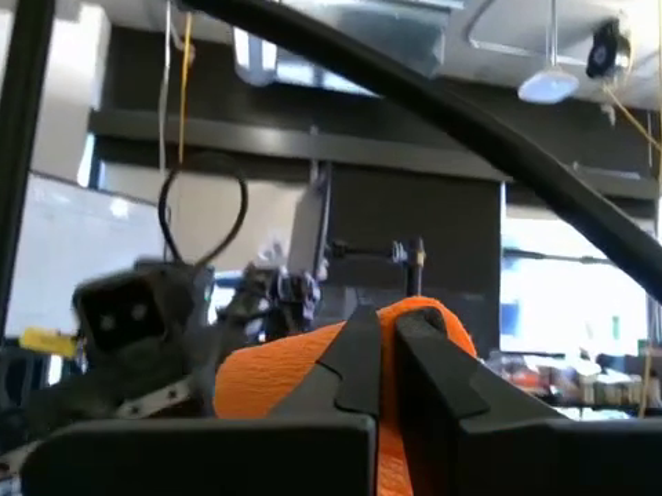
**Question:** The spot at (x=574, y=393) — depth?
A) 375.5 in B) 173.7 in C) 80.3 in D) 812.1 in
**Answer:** C

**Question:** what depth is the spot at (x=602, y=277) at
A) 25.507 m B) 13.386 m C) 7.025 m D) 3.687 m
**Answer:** D

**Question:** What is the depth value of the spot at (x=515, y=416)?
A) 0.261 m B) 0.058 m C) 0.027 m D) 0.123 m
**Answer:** B

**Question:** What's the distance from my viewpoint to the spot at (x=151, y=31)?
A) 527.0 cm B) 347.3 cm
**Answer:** B

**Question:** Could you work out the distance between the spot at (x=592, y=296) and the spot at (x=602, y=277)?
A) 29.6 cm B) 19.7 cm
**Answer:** B

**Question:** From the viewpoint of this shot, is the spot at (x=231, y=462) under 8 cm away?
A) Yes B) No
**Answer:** A

